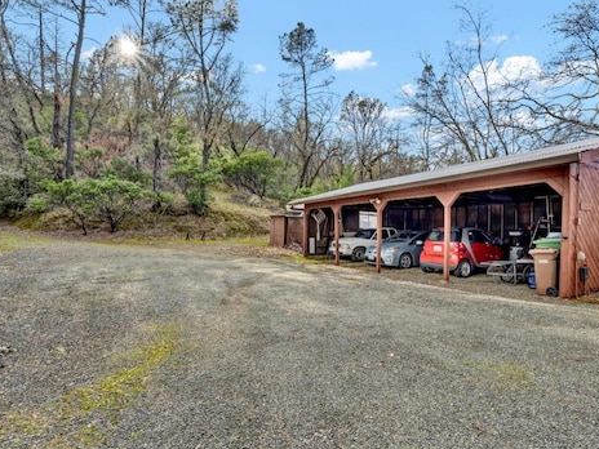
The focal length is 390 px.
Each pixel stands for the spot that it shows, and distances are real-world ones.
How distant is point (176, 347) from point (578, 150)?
7.57m

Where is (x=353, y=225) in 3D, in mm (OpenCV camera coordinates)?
(2599, 51, 18414)

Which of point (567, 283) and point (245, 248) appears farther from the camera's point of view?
point (245, 248)

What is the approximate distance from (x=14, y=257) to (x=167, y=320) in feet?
27.1

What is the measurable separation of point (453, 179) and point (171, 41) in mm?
21964

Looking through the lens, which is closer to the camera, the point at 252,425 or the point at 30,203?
the point at 252,425

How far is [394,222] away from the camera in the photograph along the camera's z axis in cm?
1753

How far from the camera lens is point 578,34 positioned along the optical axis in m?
16.0

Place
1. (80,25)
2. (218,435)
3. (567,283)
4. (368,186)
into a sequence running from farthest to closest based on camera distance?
(80,25), (368,186), (567,283), (218,435)

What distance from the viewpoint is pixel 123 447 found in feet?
8.27

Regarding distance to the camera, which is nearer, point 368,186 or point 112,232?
point 368,186

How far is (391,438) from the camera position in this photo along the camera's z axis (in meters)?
2.52

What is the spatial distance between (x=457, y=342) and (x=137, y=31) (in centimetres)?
2642

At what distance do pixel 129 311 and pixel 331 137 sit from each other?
26.8m

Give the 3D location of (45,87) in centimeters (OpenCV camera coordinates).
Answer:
(-1548, -839, 2475)

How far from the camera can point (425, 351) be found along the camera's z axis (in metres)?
4.14

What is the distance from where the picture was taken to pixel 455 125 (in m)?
24.8

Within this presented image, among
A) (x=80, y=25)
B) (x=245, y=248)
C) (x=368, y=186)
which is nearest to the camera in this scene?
(x=368, y=186)

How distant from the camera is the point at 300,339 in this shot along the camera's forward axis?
4560 mm

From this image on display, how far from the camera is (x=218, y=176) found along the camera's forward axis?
2190 centimetres

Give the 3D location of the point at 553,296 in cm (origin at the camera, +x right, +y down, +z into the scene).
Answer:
(524, 148, 770)

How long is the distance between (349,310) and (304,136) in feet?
84.1

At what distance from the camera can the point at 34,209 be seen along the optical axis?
2036 centimetres
